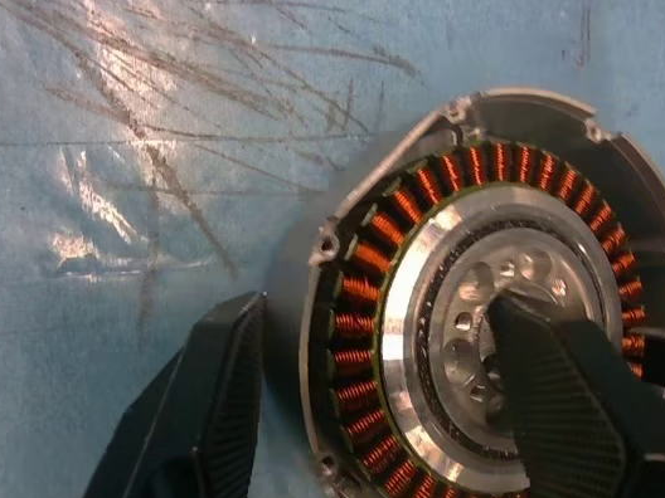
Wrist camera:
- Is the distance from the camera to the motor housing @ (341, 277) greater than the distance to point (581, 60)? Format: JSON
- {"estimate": false}
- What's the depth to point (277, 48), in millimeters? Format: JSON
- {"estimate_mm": 111}
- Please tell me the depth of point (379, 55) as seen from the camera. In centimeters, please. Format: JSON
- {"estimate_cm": 12.0}
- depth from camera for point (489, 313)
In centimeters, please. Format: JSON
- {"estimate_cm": 10.1}
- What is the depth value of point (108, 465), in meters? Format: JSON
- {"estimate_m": 0.060}
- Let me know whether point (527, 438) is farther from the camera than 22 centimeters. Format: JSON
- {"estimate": false}
